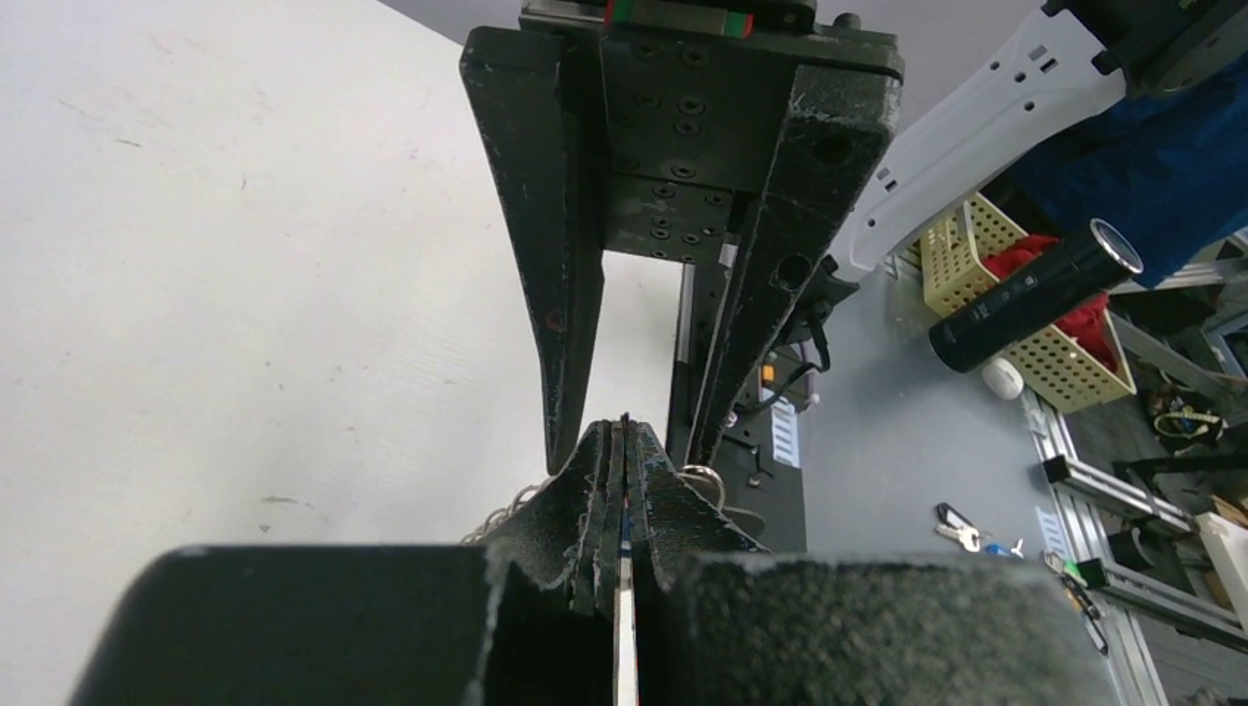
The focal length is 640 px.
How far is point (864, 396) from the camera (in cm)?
65.9
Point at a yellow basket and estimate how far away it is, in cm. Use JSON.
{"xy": [1067, 375], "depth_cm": 81.5}
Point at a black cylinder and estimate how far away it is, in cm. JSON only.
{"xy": [1089, 264], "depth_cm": 63.7}
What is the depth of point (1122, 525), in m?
0.775
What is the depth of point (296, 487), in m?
0.356
